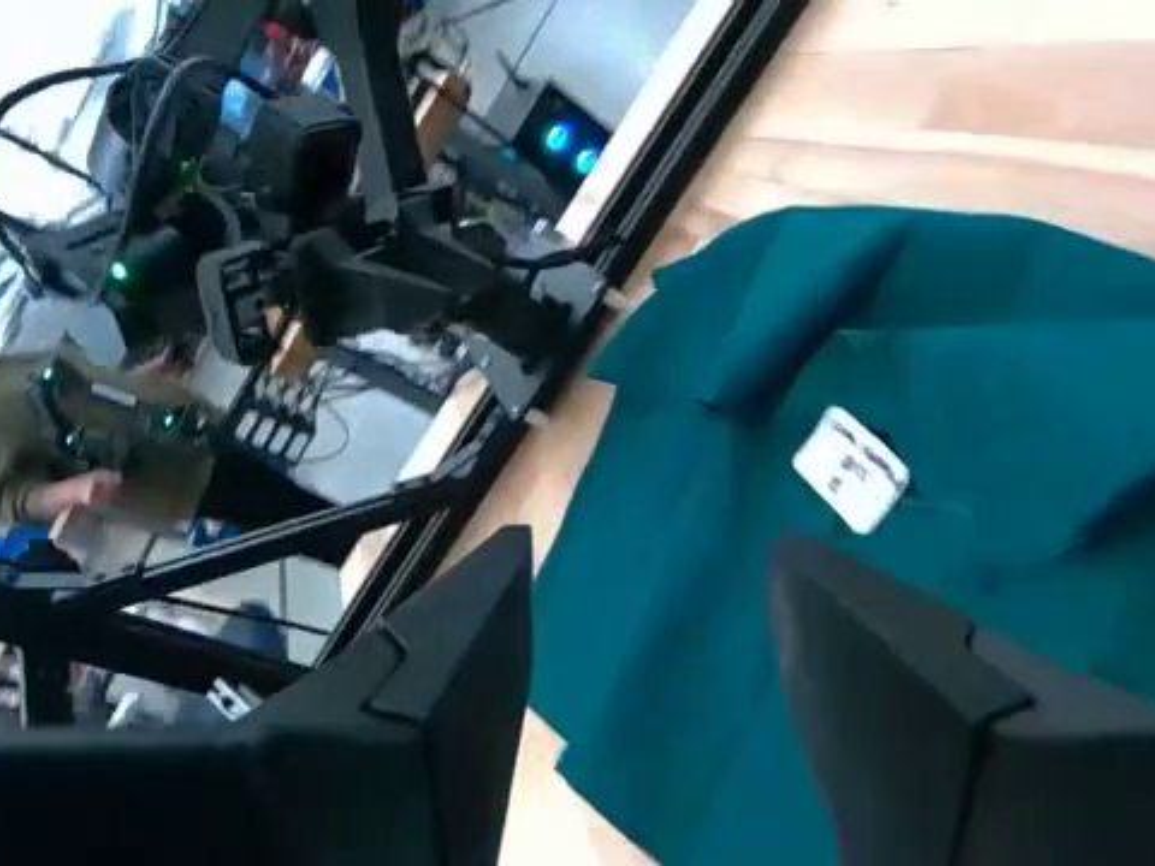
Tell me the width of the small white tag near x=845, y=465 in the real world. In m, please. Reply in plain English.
The small white tag near x=845, y=465 has a width of 0.034 meters.
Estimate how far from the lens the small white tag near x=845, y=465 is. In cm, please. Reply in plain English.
Relative to the camera, the small white tag near x=845, y=465 sits at a depth of 34.1 centimeters.
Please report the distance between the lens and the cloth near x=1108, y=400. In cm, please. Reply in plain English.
The estimated depth of the cloth near x=1108, y=400 from the camera is 23.7 centimeters.
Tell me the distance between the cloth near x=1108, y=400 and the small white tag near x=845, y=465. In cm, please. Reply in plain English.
Measured point to point, the cloth near x=1108, y=400 and the small white tag near x=845, y=465 are 11.6 centimeters apart.
